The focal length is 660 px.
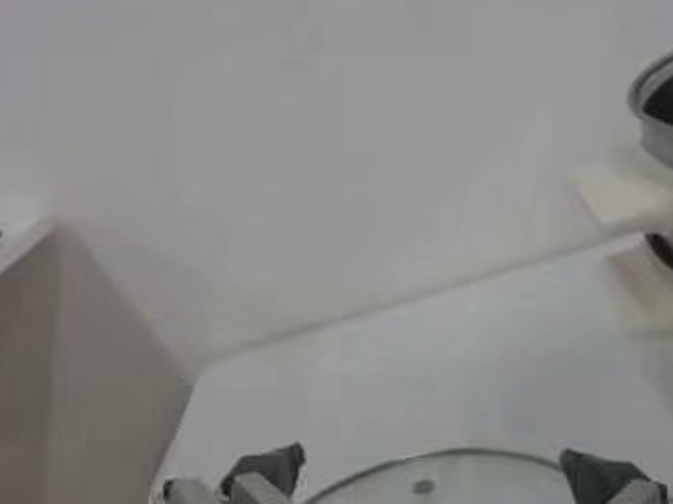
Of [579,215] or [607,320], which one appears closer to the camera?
[607,320]

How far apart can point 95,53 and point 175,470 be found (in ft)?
1.234

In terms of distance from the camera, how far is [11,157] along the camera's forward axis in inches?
26.51

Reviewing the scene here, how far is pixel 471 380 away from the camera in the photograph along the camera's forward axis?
53.2 cm

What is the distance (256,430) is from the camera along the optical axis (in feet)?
1.889

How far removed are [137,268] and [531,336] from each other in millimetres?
407

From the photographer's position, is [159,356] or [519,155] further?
[159,356]

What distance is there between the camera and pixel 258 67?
2.042ft

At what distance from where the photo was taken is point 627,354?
48.8 centimetres

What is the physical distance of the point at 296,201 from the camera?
669 mm

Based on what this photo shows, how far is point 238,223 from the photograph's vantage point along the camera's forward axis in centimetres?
68.3

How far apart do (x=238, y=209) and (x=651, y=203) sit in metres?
0.468

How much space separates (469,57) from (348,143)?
13.7cm

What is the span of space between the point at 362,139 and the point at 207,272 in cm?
21.3

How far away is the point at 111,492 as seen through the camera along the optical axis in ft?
2.706

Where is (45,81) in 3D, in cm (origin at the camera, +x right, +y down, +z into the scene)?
(-26.2, -15.4, 64.3)

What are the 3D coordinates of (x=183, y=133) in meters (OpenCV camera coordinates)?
(-0.142, -0.111, 0.652)

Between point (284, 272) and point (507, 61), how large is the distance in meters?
0.303

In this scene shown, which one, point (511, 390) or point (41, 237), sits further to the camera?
point (41, 237)

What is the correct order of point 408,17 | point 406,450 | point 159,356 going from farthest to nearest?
1. point 159,356
2. point 408,17
3. point 406,450

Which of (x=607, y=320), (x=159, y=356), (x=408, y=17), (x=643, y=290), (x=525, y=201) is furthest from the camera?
(x=159, y=356)

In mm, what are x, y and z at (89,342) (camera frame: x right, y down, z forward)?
(-267, 100, 748)

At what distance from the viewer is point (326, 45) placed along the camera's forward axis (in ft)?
2.003
